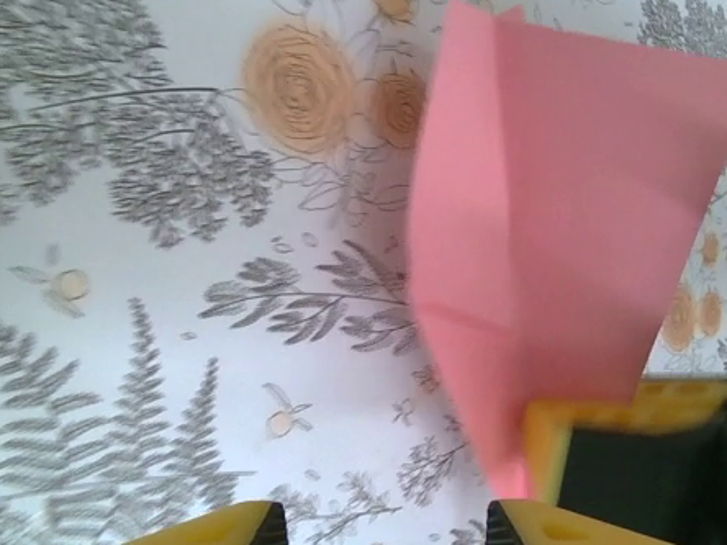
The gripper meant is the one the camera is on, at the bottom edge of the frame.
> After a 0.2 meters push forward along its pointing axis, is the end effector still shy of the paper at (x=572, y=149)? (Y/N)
N.
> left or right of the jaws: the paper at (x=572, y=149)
Right.
